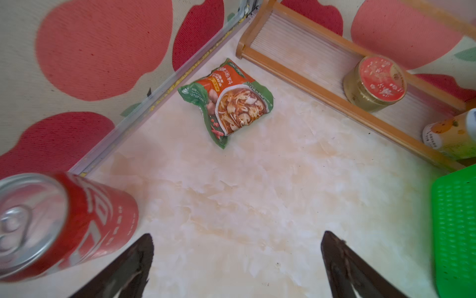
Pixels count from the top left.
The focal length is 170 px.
- Should the hand be moved left or right to match up with the container located at column 374, row 83? Tell me briefly.
- The container located at column 374, row 83? right.
- The red soda can located at column 68, row 219: lateral and vertical shift needed to align the TCP? No need to be exact. Tell me briefly.
- Approximately 10 centimetres left and 0 centimetres up.
- vertical offset, wrist-cam image, gripper line to the container located at column 374, row 83
No need to be exact. Tell me briefly.
- Just 5 centimetres up.
- Along the approach direction, how far is the container located at column 374, row 83 past the fingertips? No need to be exact. Tell me briefly.
- The container located at column 374, row 83: 26 centimetres.
